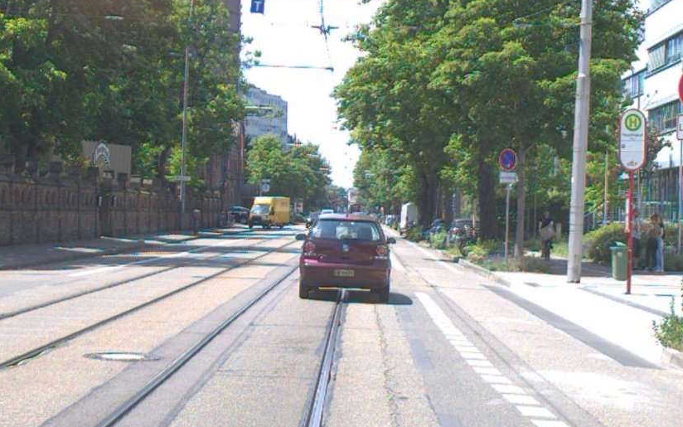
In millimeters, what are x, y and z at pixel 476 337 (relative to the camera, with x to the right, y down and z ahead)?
(1746, 1522, 17303)

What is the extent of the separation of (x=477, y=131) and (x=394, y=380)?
29.5 m

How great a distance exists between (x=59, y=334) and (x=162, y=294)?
8.13 m

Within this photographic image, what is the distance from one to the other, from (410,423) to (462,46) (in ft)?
100

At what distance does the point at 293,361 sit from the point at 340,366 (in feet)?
1.70

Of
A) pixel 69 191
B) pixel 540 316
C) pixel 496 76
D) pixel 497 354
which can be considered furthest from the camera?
pixel 69 191

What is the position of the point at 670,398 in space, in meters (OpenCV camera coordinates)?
(2.96, 1.59, 12.05)

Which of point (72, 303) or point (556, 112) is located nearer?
point (72, 303)

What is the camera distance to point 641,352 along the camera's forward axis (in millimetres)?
16841

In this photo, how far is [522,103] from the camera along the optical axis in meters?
39.9

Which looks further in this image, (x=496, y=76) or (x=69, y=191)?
(x=69, y=191)

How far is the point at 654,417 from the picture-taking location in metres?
10.7

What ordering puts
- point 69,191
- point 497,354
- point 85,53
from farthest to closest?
1. point 85,53
2. point 69,191
3. point 497,354

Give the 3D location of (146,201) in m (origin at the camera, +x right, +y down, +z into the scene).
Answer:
(-10.28, -0.59, 70.64)

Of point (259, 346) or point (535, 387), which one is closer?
point (535, 387)

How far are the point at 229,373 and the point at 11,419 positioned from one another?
132 inches

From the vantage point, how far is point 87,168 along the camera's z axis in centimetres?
5802

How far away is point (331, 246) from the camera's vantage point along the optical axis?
2282cm

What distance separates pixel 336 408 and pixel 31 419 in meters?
2.38

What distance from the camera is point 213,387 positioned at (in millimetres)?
11415

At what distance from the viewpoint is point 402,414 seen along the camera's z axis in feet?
33.3

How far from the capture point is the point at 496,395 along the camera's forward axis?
11484mm

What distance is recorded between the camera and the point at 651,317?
20.3 meters
